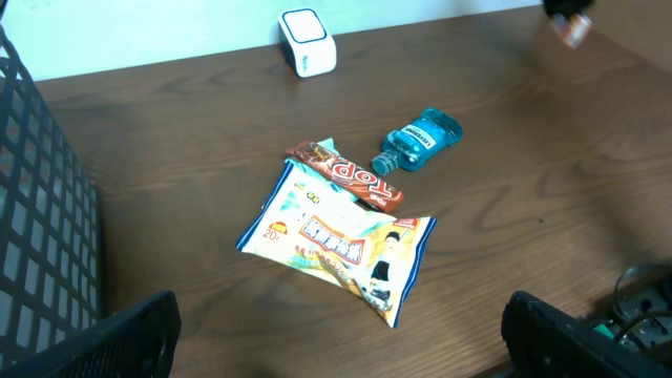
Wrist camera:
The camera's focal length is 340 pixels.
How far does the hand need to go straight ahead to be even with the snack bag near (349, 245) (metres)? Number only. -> 0.277
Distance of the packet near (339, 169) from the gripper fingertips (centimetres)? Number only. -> 39.5
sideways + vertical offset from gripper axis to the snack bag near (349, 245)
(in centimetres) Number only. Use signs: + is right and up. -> +1.3, -17.5
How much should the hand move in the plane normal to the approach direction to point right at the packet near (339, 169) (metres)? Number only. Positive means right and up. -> +0.001, -0.116
